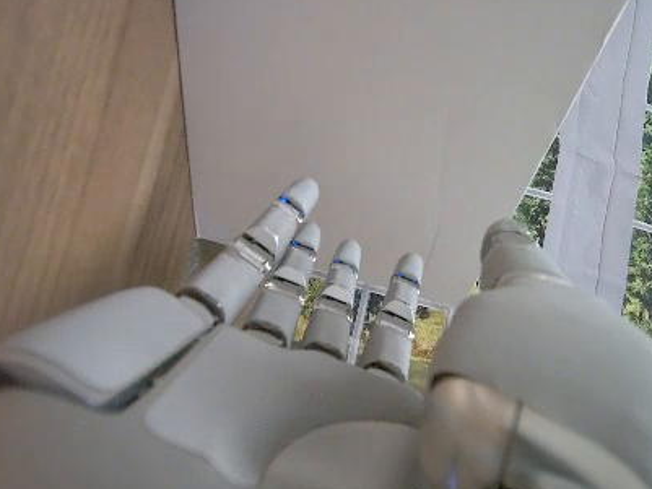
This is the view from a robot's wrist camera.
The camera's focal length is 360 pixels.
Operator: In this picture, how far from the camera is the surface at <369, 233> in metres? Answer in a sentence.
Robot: Its depth is about 0.237m.
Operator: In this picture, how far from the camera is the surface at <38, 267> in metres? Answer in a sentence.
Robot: Its depth is about 0.141m.
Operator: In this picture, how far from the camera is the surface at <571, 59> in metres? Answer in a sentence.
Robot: Its depth is about 0.163m.
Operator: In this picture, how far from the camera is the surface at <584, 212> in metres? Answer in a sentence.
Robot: Its depth is about 0.543m.
